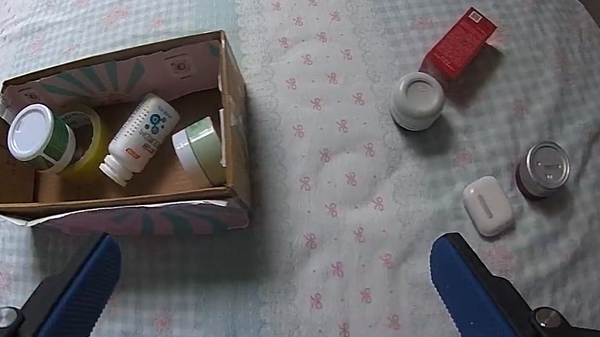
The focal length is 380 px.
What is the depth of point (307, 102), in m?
0.423
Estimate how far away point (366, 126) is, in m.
0.399
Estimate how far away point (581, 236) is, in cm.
28.8
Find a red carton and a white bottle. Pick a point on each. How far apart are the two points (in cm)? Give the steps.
Red carton: pixel (457, 48), depth ≈ 37.2 cm
White bottle: pixel (154, 117), depth ≈ 40.0 cm
Offset across the image ≈ 34.2 cm
Depth offset = 40.0 - 37.2 = 2.8 cm
Straight-line distance = √(offset across the image² + depth offset²) = √(34.2² + 2.8²) = 34.3 cm
